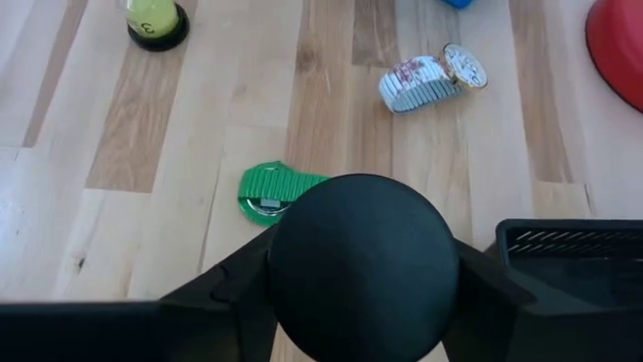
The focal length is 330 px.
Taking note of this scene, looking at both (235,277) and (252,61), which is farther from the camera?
(252,61)

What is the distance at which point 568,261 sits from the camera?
210mm

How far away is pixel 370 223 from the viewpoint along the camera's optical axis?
0.08m

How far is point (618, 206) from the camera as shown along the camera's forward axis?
0.23m

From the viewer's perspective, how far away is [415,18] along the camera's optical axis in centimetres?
27.0

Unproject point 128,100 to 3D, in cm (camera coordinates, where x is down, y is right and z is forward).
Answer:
(-6.2, -14.5, 24.3)

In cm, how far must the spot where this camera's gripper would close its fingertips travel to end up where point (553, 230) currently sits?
12.4

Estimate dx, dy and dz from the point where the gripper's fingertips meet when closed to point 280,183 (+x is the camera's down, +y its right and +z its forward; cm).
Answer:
(-1.8, -3.5, 8.4)

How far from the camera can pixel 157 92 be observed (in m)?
0.24

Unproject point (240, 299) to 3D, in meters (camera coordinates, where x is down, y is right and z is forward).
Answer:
(0.022, -0.015, 0.061)

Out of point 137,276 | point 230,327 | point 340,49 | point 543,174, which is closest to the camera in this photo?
point 230,327

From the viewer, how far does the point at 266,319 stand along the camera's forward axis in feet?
0.26

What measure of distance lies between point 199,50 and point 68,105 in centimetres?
10.4

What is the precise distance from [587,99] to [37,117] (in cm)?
41.3

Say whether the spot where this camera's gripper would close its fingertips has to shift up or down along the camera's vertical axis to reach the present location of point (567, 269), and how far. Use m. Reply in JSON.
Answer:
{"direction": "down", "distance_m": 0.038}

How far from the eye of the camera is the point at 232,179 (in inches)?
8.89

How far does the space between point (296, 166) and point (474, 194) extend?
125 mm

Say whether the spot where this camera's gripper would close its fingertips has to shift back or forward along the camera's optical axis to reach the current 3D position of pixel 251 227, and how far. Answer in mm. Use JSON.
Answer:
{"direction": "forward", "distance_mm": 107}

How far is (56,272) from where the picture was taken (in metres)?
0.20

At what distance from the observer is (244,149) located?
9.15 inches

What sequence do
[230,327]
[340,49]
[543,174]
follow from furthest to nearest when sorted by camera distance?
1. [340,49]
2. [543,174]
3. [230,327]

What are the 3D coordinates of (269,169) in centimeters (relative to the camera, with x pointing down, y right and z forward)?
(-0.8, -3.2, 19.9)

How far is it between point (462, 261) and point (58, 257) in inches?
9.55

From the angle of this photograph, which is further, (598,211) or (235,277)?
(598,211)

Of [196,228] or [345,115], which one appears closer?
[196,228]

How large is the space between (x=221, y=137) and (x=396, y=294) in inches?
7.65

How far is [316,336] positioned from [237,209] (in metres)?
0.16
